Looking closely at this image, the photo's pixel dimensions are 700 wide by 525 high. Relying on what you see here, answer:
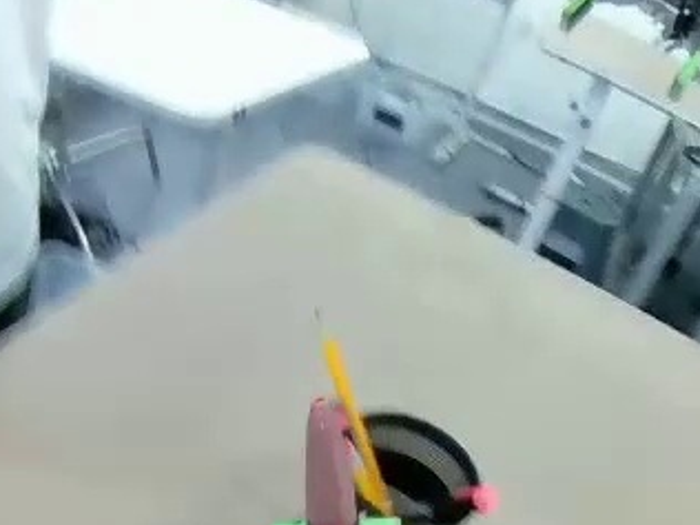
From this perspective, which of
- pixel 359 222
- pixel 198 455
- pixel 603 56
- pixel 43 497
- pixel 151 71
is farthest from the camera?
pixel 603 56

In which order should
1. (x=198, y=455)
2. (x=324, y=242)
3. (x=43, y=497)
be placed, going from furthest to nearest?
(x=324, y=242) > (x=198, y=455) > (x=43, y=497)

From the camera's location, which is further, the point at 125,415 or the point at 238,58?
the point at 238,58

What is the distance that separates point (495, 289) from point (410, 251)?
0.095 m

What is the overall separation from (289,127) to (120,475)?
10.734 feet

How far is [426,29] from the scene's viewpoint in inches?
162.70

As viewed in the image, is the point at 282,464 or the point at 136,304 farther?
the point at 136,304

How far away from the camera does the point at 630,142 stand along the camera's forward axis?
394.4cm

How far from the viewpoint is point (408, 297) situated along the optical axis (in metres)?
0.750

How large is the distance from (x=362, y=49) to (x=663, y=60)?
70.93 inches

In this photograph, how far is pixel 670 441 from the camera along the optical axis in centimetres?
69.5

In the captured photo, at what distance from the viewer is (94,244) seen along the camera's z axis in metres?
2.298

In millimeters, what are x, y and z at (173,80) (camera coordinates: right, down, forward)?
(-224, -237, 1006)

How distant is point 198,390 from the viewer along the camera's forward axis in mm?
555

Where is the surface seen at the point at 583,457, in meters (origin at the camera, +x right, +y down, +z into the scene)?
(0.195, 0.158, 0.634)

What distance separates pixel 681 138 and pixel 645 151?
1470 mm

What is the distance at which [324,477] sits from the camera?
5.85 inches

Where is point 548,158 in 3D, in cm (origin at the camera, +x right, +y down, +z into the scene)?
(105.0, -56.6, 418.5)

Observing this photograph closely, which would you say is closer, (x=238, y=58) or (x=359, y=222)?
(x=359, y=222)

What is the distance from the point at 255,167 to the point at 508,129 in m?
1.658

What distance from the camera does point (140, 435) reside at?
50.3 cm

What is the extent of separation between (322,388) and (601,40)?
2351 mm

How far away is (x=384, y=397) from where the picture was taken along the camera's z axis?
0.616 metres
